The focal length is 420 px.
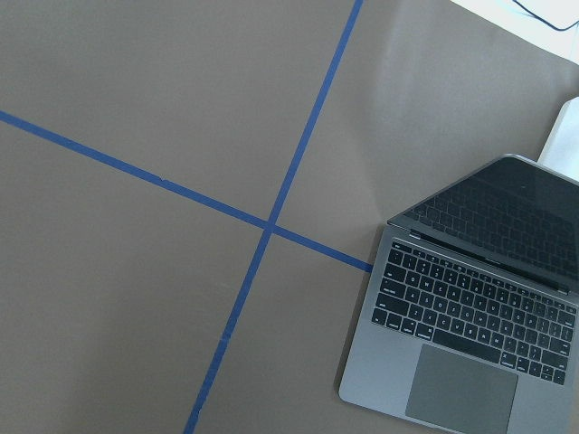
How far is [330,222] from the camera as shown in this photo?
0.51m

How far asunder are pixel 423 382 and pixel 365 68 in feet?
1.31

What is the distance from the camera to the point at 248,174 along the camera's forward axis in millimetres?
501

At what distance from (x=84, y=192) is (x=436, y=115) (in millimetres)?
447

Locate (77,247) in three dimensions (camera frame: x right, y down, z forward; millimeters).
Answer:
(-230, 31, 454)

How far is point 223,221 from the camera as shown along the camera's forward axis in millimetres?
488

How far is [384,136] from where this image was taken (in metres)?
0.54

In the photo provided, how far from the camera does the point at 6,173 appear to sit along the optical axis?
0.45 m

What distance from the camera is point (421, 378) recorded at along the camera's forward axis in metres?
0.50

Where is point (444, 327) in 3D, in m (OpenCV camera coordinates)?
(0.189, 0.133, 0.513)

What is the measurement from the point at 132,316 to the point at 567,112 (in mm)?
634

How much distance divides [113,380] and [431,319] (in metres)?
0.37

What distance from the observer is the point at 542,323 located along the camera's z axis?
53.9 centimetres

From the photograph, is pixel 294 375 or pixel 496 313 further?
pixel 496 313

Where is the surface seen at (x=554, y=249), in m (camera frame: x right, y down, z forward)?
(0.282, 0.032, 0.447)

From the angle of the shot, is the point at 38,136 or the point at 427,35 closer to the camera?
the point at 38,136

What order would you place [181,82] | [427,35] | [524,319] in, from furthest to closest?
[427,35]
[524,319]
[181,82]

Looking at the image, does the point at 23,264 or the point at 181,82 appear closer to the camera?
the point at 23,264

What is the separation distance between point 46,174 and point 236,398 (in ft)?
1.06

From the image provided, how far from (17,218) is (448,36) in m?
0.58

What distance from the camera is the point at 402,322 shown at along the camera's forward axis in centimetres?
50.5

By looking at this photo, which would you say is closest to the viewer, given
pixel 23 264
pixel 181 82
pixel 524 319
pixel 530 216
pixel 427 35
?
pixel 530 216

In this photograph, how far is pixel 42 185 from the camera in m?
0.46
